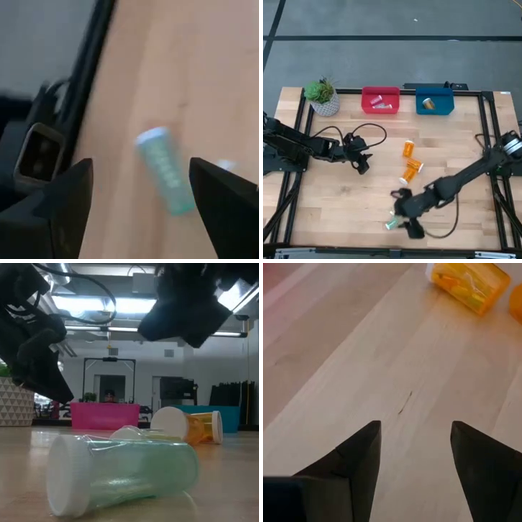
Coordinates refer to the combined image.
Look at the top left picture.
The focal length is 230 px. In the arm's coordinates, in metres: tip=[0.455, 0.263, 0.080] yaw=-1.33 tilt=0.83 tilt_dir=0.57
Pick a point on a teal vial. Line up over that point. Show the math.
Teal vial: pixel (165, 172)
Spot straight below the gripper: (172, 193)
Offset right in the image ≈ -0.004 m
Offset up in the image ≈ 0.016 m
Image right, in the arm's axes = (cos(yaw), sin(yaw)) = (cos(-1.33), sin(-1.33)) = (0.238, -0.971)
Image up, in the arm's axes = (-sin(yaw), cos(yaw)) = (0.971, 0.238)
Move = offset right * image right + offset up * image up = -0.004 * (0.238, -0.971) + 0.016 * (0.971, 0.238) = (0.015, 0.008) m
New position = tip + move = (0.455, 0.263) + (0.015, 0.008) = (0.470, 0.271) m
Length of the move = sqrt(0.015^2 + 0.008^2) = 0.017 m
Lined up already (within 0.02 m)? 0.017 < 0.02, so yes
